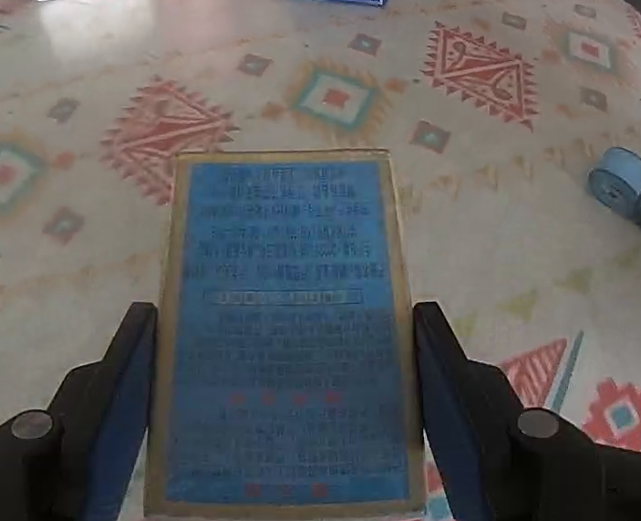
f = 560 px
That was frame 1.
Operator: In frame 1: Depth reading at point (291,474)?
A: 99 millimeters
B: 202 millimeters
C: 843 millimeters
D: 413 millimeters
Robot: A
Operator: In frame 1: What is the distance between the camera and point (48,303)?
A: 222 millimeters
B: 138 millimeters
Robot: A
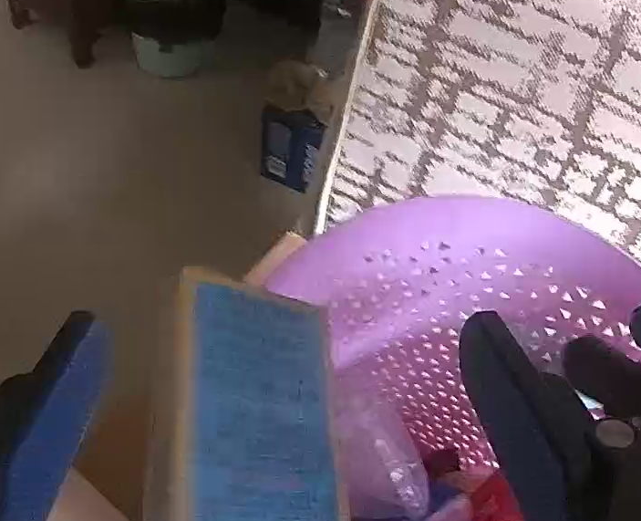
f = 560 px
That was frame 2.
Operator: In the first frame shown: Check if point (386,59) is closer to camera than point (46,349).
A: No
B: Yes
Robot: A
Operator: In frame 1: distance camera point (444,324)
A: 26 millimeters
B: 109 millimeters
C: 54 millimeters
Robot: B
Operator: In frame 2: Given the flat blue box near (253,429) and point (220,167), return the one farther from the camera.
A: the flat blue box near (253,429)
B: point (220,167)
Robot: B
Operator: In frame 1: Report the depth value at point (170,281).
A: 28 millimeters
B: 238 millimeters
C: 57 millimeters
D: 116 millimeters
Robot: D
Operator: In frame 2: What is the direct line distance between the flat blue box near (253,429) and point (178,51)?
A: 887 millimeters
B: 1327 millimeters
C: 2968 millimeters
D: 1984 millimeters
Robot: B
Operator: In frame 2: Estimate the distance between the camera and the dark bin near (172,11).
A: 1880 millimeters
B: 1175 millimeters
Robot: B
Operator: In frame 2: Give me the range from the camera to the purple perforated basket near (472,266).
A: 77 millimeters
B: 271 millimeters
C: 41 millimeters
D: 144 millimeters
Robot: B
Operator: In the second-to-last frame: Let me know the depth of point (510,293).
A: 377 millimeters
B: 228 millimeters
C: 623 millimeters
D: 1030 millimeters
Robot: B
